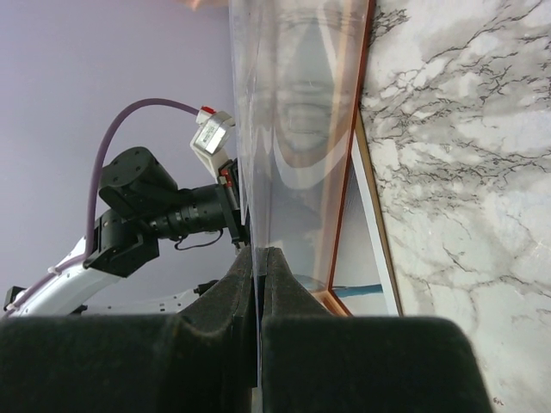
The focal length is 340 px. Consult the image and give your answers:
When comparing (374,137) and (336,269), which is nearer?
(374,137)

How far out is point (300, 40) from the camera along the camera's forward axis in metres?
0.355

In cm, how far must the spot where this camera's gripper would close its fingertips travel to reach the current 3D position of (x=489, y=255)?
17.3

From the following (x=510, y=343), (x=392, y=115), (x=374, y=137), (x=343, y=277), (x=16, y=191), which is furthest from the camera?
(x=16, y=191)

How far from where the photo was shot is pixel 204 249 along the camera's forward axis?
3.045ft

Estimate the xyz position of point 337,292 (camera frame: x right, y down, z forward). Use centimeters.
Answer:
(7.5, 10.6, 42.7)

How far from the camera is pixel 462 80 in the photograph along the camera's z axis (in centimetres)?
23.9

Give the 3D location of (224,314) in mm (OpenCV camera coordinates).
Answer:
(-12, 24, 75)

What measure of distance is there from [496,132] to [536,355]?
0.143 metres

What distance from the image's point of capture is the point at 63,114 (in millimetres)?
721

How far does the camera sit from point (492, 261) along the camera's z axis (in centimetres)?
23.0

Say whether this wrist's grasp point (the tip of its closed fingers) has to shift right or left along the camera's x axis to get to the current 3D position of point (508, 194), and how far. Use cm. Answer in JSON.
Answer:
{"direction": "right", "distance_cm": 15.4}

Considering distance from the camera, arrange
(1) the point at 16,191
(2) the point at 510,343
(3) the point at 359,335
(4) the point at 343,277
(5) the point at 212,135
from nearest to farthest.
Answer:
1. (3) the point at 359,335
2. (2) the point at 510,343
3. (5) the point at 212,135
4. (4) the point at 343,277
5. (1) the point at 16,191

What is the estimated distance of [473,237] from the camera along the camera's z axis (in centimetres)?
24.1

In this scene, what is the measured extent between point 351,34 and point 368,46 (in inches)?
0.87

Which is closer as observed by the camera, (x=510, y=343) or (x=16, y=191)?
(x=510, y=343)

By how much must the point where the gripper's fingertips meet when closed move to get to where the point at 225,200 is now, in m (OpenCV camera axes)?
(-0.053, -0.028, 0.235)

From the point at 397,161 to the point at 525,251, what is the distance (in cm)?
13.1

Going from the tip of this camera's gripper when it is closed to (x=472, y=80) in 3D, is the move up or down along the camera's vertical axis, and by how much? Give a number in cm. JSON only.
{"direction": "up", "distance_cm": 10.9}

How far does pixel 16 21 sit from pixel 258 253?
0.820m

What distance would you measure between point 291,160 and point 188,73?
1.693ft

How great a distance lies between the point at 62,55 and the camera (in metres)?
0.692

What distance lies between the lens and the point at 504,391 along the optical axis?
0.229 m

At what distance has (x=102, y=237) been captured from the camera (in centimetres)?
41.1

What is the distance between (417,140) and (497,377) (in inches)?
7.33

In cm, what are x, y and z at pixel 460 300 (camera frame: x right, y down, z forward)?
(14.0, 7.1, 25.7)
